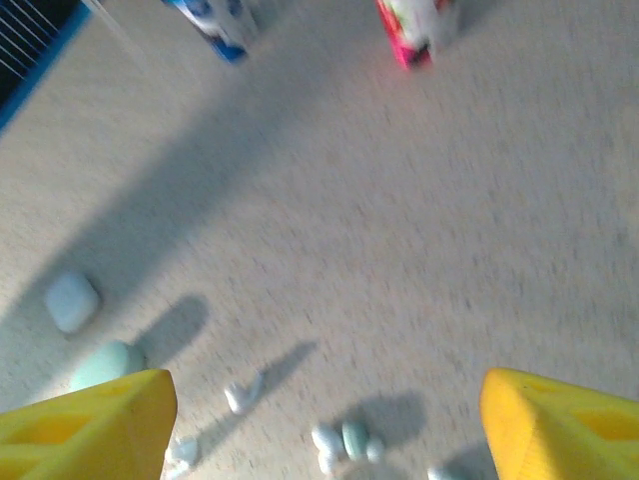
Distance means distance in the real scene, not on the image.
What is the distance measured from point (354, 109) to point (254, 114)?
0.372 feet

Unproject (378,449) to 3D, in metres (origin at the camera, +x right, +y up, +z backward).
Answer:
(0.036, -0.128, -0.242)

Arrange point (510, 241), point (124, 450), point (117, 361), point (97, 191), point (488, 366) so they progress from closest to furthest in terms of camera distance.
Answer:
point (124, 450) → point (488, 366) → point (510, 241) → point (117, 361) → point (97, 191)

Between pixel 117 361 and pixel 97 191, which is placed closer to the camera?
pixel 117 361

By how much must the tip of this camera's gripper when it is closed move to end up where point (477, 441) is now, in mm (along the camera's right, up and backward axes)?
(90, -81, -133)

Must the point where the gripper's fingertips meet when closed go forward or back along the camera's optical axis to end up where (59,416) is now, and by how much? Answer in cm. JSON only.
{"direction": "back", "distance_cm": 2.2}

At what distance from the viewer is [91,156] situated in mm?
490

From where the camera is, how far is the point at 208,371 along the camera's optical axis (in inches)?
12.02

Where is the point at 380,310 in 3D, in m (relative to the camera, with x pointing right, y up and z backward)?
(0.043, -0.047, -0.279)

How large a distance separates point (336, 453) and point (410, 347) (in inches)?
3.26

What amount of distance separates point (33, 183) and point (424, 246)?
51.3 cm

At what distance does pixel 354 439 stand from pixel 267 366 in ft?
0.272

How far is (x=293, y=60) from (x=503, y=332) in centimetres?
35.1

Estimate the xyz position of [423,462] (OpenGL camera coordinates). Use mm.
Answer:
(61, -130, -231)

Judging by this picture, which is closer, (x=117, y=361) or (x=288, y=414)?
(x=288, y=414)

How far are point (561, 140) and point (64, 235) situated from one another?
0.499 metres

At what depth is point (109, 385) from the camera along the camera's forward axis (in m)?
0.081

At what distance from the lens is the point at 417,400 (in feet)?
0.808

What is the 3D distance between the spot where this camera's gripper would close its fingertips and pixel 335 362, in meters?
0.188

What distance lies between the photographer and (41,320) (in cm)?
39.5

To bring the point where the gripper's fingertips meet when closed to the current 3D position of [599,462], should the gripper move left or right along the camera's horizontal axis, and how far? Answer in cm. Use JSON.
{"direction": "right", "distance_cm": 3.9}

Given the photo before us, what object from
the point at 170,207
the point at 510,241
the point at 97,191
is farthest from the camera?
the point at 97,191

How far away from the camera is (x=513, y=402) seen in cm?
7.8

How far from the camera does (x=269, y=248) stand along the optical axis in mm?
335

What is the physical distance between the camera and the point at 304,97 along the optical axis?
40.0cm

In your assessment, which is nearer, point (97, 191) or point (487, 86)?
point (487, 86)

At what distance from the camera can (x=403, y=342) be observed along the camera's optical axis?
26.5 cm
